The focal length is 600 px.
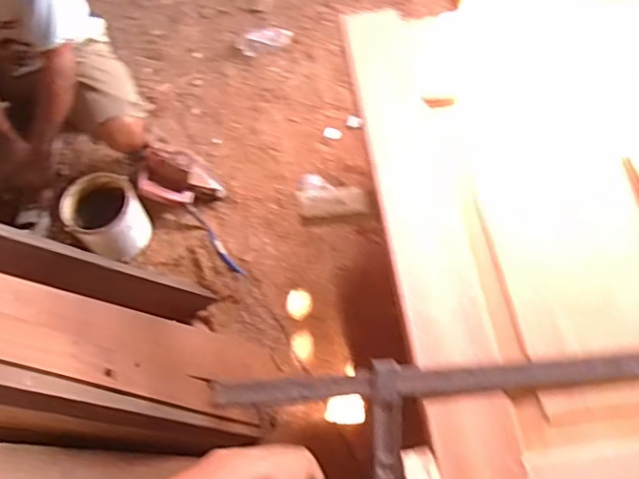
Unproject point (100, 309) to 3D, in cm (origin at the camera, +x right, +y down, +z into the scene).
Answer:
(-38.1, 12.2, 104.0)

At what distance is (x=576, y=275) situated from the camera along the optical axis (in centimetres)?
78.5

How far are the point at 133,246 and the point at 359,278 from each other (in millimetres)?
613

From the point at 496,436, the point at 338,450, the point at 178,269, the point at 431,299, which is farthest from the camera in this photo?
the point at 178,269

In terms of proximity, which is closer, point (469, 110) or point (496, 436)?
point (496, 436)

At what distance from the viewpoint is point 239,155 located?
180.1 centimetres

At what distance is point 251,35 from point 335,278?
37.95 inches

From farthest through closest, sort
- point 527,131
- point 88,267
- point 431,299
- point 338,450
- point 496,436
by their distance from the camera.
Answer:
1. point 338,450
2. point 88,267
3. point 527,131
4. point 431,299
5. point 496,436

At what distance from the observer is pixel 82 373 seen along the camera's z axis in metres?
0.856

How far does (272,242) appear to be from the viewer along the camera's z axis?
166.5cm

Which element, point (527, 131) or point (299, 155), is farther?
point (299, 155)

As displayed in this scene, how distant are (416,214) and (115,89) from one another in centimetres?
108.2

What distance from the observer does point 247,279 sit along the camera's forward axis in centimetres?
162.0

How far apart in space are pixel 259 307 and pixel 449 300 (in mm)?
892

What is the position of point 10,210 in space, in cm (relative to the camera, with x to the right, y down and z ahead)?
(-92.1, -8.7, 177.6)

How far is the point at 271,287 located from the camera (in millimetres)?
1598

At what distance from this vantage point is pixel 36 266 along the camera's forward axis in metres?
1.089

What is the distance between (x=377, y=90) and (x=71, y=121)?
1.085 m

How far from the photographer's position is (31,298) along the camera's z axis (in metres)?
0.929

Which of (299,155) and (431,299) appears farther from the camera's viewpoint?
(299,155)

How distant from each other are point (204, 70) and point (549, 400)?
158.1cm

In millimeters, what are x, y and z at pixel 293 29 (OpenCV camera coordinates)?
(-91, -726, 2062)

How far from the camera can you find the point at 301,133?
5.955ft
